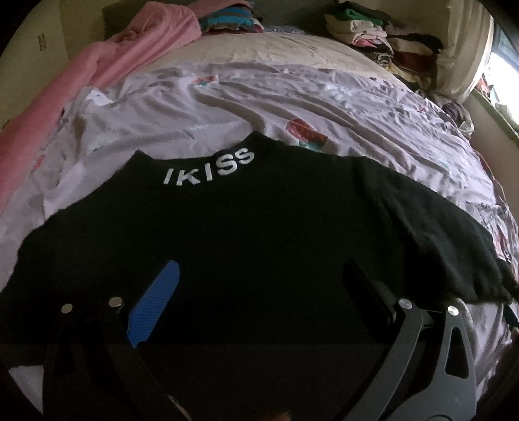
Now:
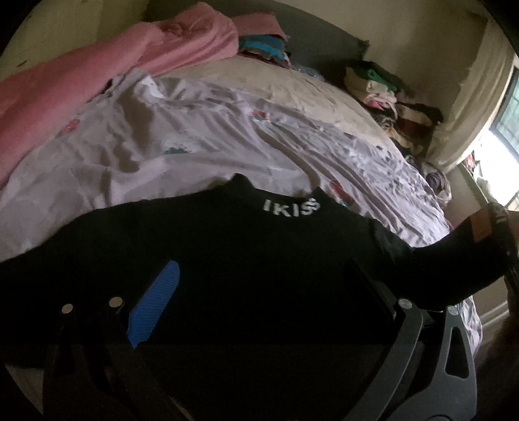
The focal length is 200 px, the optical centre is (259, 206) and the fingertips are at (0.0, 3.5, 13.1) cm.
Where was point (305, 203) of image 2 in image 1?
[221, 158]
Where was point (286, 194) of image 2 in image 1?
[206, 155]
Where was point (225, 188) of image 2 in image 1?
[121, 172]
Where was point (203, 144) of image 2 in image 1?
[124, 133]
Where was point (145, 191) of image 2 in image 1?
[68, 200]
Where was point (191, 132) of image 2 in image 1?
[114, 126]
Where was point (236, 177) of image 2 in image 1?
[133, 156]
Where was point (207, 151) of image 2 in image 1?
[122, 138]
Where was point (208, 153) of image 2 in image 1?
[121, 140]
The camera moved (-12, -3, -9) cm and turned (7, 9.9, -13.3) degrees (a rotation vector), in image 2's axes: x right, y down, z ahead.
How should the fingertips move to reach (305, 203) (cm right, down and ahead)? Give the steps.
Same point in image 1: (221, 158)
Lens distortion: small
Without the rotation = (221, 158) rotated by (-7, -9.9, 13.3) degrees = (195, 170)
Disparity in x = 195 - 305 = -110 px
Pixels from centre = 195 - 259 = -64 px
Depth = (focal length × move right - pixels from centre × move ahead) / disparity = (200 × (-12) - (-64) × (-9)) / (-110) = (-2400 - 576) / (-110) = -2976 / (-110) = 27.1 cm
Right of the camera = (x - centre x) × depth / focal length = (305 - 259) × 27.1 / 200 = 6.2 cm
Down from the camera = (y - centre y) × depth / focal length = (203 - 206) × 27.1 / 200 = -0.4 cm
Offset = (right, down, depth) - fingertips = (6.2, -0.4, 27.1) - (0.0, 3.5, 13.1) = (6.2, -3.9, 14.0) cm
Between the fingers? no
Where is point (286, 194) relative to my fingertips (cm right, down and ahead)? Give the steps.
Same point in image 1: (206, 155)
Lens distortion: small
Without the rotation = (206, 155) rotated by (-7, -9.9, 13.3) degrees = (180, 163)
Disparity in x = 180 - 286 = -106 px
Pixels from centre = 180 - 259 = -79 px
Depth = (focal length × move right - pixels from centre × move ahead) / disparity = (200 × (-12) - (-79) × (-9)) / (-106) = (-2400 - 711) / (-106) = -3111 / (-106) = 29.3 cm
Right of the camera = (x - centre x) × depth / focal length = (286 - 259) × 29.3 / 200 = 4.0 cm
Down from the camera = (y - centre y) × depth / focal length = (194 - 206) × 29.3 / 200 = -1.8 cm
Offset = (right, down, depth) - fingertips = (4.0, -1.8, 29.3) - (0.0, 3.5, 13.1) = (4.0, -5.3, 16.2) cm
Between the fingers? no
